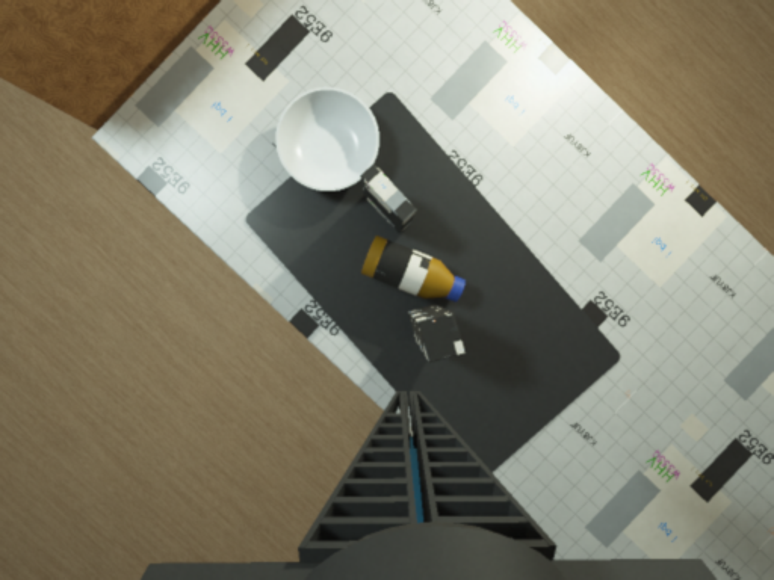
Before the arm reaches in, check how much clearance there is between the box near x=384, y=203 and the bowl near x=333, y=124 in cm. 1.1 centimetres
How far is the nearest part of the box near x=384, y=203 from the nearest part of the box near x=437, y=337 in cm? 10.1 centimetres
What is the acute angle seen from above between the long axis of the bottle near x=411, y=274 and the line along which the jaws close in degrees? 22 degrees
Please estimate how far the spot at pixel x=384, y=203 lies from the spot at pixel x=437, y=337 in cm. 15.5 centimetres
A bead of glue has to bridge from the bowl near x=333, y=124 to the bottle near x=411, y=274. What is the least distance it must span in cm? 6.8 centimetres
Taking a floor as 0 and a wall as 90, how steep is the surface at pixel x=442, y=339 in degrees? 0 degrees
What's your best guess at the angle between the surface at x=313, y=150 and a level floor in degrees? 1 degree
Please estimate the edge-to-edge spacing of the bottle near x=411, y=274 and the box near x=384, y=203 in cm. 1.6 centimetres
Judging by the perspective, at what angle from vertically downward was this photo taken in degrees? 1 degree
